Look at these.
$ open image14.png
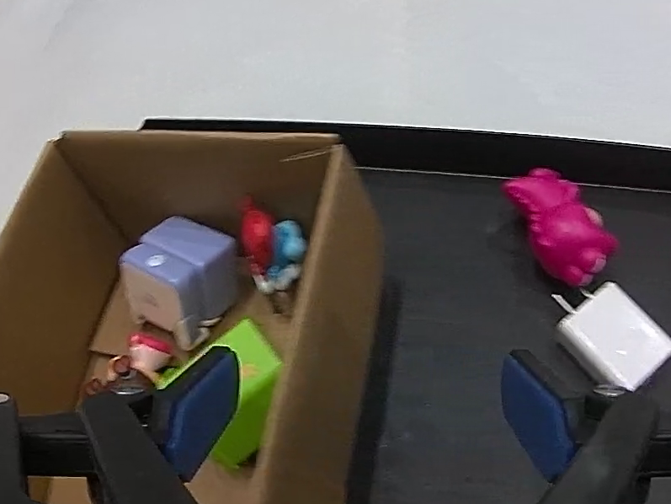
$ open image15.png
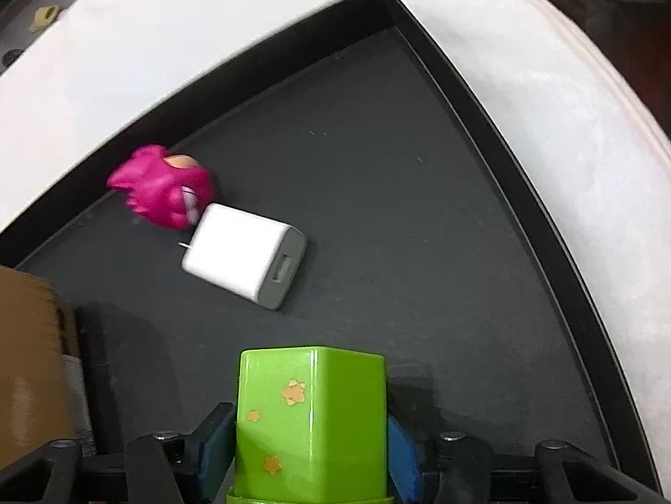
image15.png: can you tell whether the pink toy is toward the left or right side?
left
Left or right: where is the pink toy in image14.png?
right
